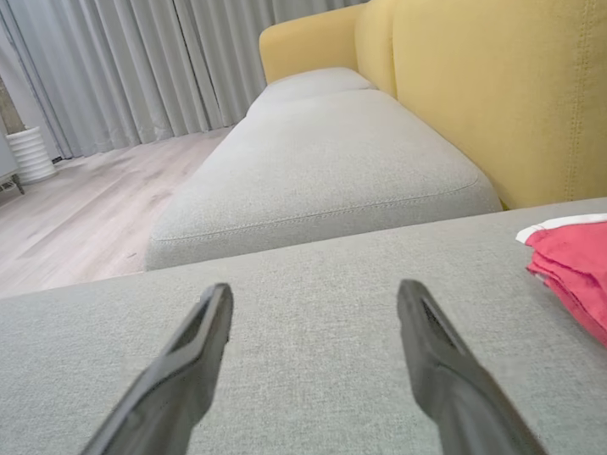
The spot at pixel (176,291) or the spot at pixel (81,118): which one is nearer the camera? spot at pixel (176,291)
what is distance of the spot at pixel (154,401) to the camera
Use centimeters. 6.9
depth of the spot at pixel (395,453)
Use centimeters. 18.3
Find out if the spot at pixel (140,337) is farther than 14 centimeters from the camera yes
